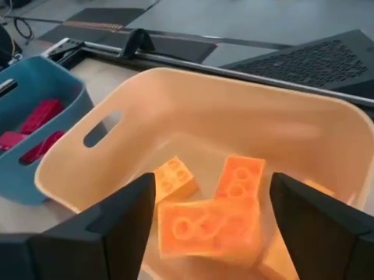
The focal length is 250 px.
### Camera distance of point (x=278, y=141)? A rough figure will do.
About 20 cm from the camera.

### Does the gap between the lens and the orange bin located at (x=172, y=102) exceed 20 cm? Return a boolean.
true

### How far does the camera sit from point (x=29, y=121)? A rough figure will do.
About 35 cm.

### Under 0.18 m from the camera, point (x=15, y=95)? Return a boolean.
false

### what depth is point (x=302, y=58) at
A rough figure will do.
76 cm or so.

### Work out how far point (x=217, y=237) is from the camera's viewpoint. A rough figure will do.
Roughly 16 cm from the viewpoint.

